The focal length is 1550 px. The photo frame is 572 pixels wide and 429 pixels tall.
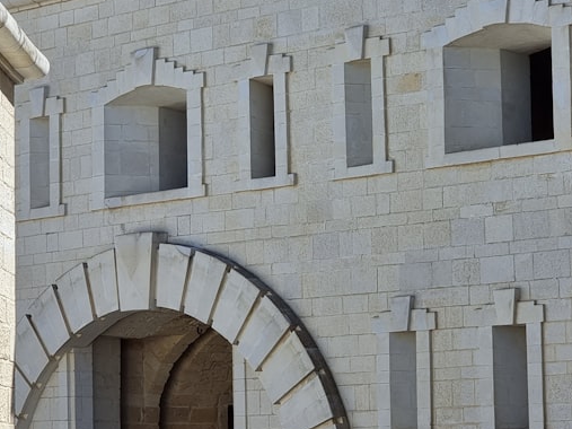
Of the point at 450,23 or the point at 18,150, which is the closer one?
the point at 450,23

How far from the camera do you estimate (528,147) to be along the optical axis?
57.9 feet

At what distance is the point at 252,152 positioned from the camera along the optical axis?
19.6m

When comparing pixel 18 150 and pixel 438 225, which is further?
pixel 18 150

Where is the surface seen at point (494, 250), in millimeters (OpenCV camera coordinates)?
(2362, 404, 17750)

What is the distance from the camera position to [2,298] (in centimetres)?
1092

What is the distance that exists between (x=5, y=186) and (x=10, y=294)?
2.55 ft

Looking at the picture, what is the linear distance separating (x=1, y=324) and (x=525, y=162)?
8.41 m

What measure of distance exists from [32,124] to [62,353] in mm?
3280

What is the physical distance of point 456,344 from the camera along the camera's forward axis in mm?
17892

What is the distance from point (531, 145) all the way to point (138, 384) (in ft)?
24.4

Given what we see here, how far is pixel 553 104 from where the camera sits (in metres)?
18.4

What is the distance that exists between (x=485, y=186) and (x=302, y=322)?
2.81 m

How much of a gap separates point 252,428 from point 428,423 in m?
2.59

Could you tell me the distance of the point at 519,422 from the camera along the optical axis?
58.5 ft

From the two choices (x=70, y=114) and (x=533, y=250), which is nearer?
(x=533, y=250)

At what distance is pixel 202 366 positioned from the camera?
76.3 feet

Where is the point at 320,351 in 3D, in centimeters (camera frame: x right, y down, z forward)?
(42, 165, 1872)

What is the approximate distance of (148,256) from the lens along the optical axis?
2003 cm

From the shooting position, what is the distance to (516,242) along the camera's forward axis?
57.8ft

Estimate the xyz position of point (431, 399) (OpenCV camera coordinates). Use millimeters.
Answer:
(1669, 2117, 17895)
